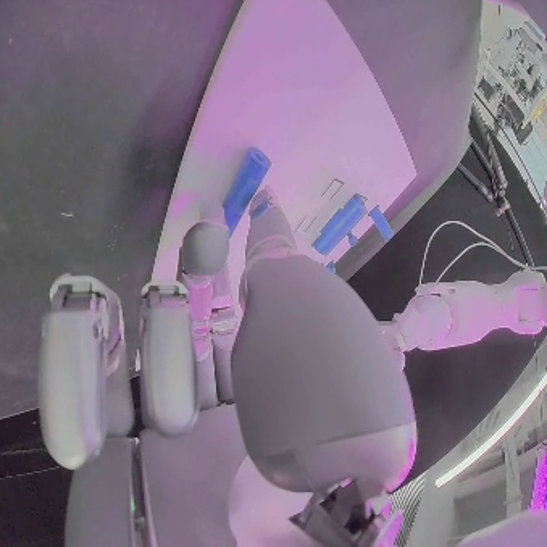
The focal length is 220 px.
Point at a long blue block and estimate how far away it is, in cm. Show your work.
Position in the image: (341, 221)
Edges: (316, 250), (362, 200)
Apparent size = √((362 − 316)² + (250 − 200)²) = 68 px
True size ≈ 6.3 cm
Distance = focal length × true size / apparent size = 220 × 6.3 / 68 = 20.4 cm
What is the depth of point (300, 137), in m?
0.13
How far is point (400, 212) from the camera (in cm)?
45.6
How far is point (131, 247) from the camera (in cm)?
12.6
